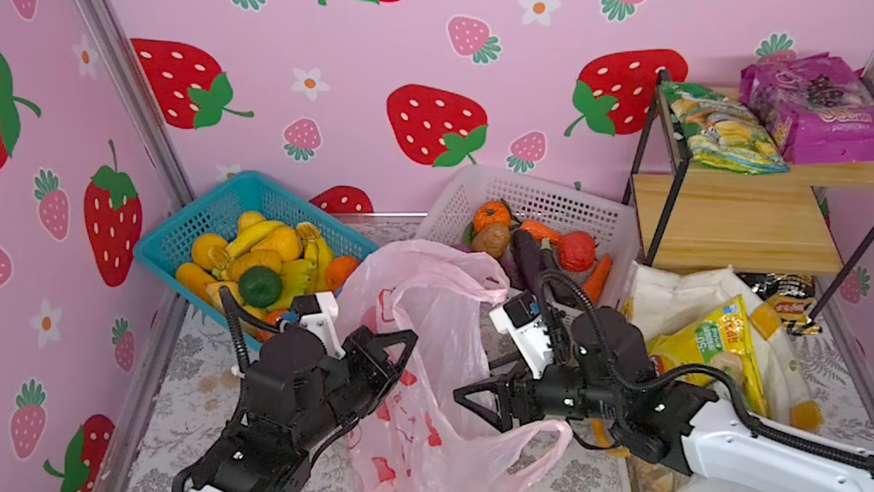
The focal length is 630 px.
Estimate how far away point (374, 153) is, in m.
1.166
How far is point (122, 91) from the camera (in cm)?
101.4
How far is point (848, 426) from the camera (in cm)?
96.8
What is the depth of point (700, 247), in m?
0.971
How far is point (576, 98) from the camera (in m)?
1.093
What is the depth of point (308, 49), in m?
1.017
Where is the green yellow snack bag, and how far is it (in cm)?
(721, 135), 79.9 cm
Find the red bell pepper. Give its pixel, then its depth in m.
(577, 251), 1.109 m
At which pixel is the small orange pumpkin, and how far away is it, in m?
(490, 213), 1.186 m
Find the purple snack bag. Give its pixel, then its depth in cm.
(819, 108), 80.2 cm
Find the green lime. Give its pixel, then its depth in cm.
(261, 287), 101.1 cm
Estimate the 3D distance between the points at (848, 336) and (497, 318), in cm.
77.3
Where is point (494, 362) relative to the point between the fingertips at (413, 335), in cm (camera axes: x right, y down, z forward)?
9.9, 3.3, 0.8
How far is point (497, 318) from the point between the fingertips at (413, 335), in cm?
11.4
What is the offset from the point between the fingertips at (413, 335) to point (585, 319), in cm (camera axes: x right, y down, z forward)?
18.8, -2.5, -10.5
